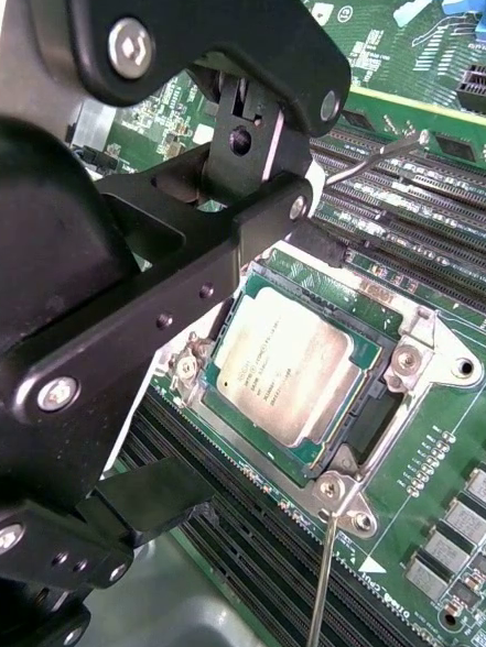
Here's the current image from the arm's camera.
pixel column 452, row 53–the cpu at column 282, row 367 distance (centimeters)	10.4
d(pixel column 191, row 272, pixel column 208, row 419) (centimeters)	10.2
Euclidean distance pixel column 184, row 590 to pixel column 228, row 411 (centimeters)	6.9
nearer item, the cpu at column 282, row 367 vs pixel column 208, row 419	cpu at column 282, row 367
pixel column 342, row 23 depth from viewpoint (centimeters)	14.4
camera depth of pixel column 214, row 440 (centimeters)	16.6
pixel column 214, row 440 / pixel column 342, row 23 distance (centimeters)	15.2
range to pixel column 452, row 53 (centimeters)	12.4
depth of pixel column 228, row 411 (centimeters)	16.3
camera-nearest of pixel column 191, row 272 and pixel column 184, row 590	pixel column 191, row 272
